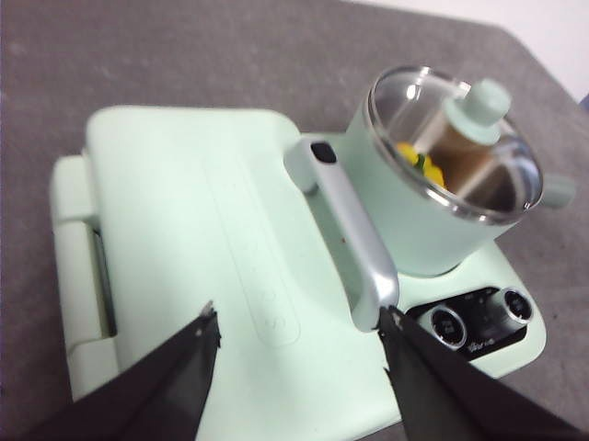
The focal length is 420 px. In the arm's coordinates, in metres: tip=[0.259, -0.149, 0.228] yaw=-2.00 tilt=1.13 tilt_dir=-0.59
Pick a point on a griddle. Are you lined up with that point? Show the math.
Griddle: pixel (299, 315)
Where the gripper would land if lowered straight down: (227, 433)
Offset right in the image ~ 0.035 m
Offset up in the image ~ 0.069 m
Image right, in the arm's axes = (cos(yaw), sin(yaw)) = (cos(-2.00), sin(-2.00)) = (-0.416, -0.909)
Image up, in the arm's axes = (-sin(yaw), cos(yaw)) = (0.909, -0.416)
Move = offset right * image right + offset up * image up = 0.035 * (-0.416, -0.909) + 0.069 * (0.909, -0.416) = (0.048, -0.061) m
Goal = tip + move = (0.259, -0.149) + (0.048, -0.061) = (0.307, -0.210) m
Distance to move = sqrt(0.048**2 + (-0.061)**2) = 0.078 m
Lined up (within 0.02 m)? 0.078 >= 0.02, so no
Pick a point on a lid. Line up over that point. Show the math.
Lid: pixel (460, 138)
Where the gripper would land if lowered straight down: (227, 433)
Offset right in the image ~ 0.140 m
Offset up in the image ~ 0.201 m
Image right, in the arm's axes = (cos(yaw), sin(yaw)) = (cos(-2.00), sin(-2.00)) = (-0.416, -0.909)
Image up, in the arm's axes = (-sin(yaw), cos(yaw)) = (0.909, -0.416)
Move = offset right * image right + offset up * image up = 0.140 * (-0.416, -0.909) + 0.201 * (0.909, -0.416) = (0.124, -0.211) m
Goal = tip + move = (0.259, -0.149) + (0.124, -0.211) = (0.383, -0.360) m
Distance to move = sqrt(0.124**2 + (-0.211)**2) = 0.245 m
Lined up to begin with (within 0.02 m)? 0.245 >= 0.02, so no
